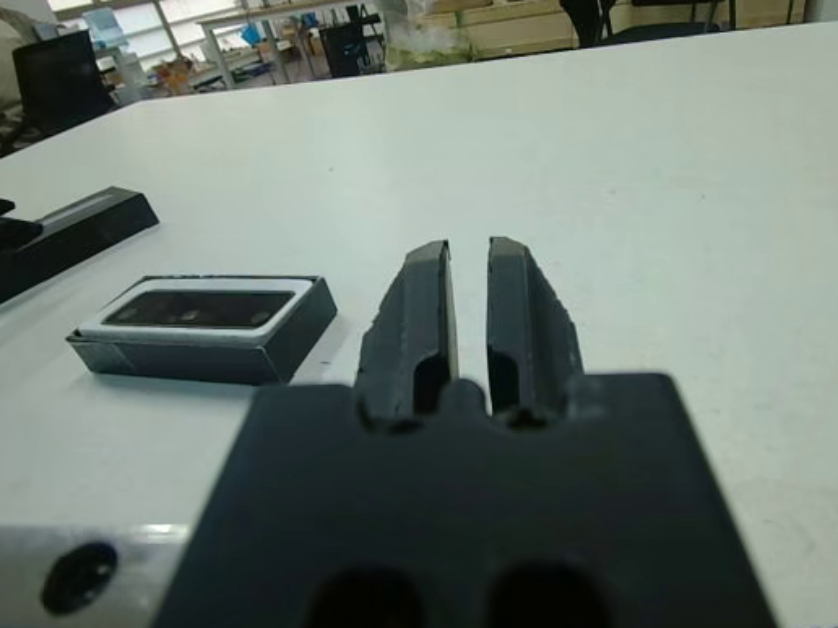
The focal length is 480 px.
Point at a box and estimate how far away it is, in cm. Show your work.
Position in the image: (200, 328)
Edge pixels: (73, 330), (325, 330)
Size in the image = 325 - 73 = 252 px
True size: about 11.2 cm
Depth = focal length * true size / size in the image = 480 * 11.2 / 252 = 21.3 cm
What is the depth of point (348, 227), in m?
0.312
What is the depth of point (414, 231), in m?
0.292
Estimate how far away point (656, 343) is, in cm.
18.3
